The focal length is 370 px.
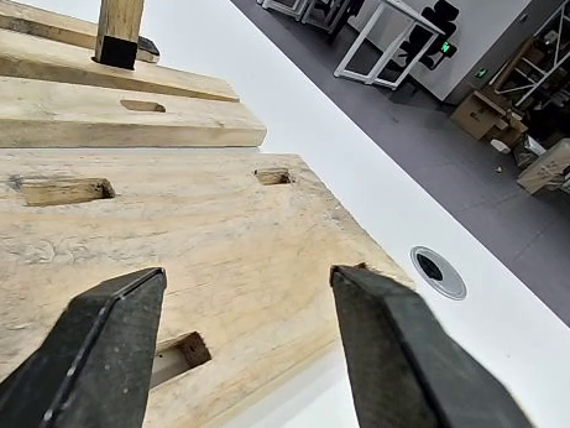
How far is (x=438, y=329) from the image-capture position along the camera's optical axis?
0.066 metres

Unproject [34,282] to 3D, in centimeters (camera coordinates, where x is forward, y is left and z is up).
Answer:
(12.7, 9.1, -2.5)

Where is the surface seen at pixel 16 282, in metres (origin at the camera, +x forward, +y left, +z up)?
(0.124, 0.095, -0.024)

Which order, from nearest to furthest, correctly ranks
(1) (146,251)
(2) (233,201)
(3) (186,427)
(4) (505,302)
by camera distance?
(3) (186,427) → (1) (146,251) → (2) (233,201) → (4) (505,302)

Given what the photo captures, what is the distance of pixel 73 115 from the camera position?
0.681 ft

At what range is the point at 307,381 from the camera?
18.9 centimetres

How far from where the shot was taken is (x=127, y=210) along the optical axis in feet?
0.574

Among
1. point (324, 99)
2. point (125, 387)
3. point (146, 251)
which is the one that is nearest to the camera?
point (125, 387)

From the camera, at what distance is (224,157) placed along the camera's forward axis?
0.253m

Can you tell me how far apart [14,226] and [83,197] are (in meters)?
0.043

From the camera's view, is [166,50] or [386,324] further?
[166,50]

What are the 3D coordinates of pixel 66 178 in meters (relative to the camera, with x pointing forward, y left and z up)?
(0.171, 0.103, 0.017)

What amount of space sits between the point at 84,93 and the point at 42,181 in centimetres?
8.6

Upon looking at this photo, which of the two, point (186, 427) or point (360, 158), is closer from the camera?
point (186, 427)

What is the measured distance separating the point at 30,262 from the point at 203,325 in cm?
7.0

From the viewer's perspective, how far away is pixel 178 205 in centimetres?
19.5

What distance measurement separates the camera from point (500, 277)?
1.319 feet

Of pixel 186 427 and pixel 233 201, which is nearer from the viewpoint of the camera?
pixel 186 427

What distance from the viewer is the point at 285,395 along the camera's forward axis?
0.581ft

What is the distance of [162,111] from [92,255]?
0.487ft

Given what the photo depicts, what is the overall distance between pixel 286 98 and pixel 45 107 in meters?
0.304

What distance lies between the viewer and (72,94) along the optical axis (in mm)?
219

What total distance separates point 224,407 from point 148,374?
6.6 cm
